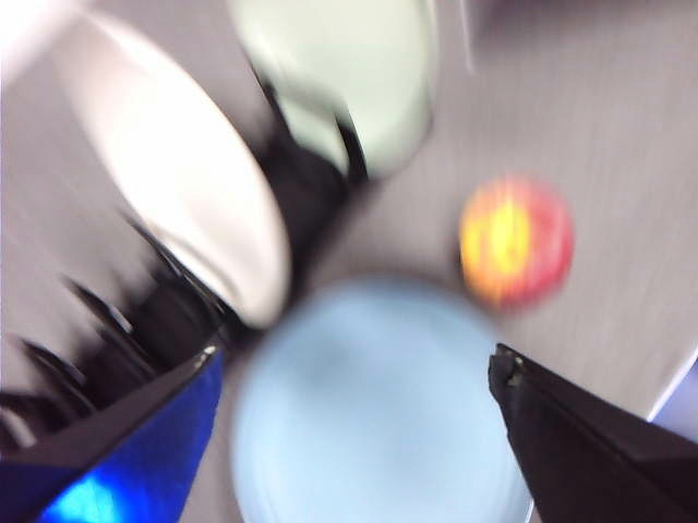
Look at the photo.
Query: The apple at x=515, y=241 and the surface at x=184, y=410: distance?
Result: 224 millimetres
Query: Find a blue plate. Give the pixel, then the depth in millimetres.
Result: x=371, y=426, 327 millimetres
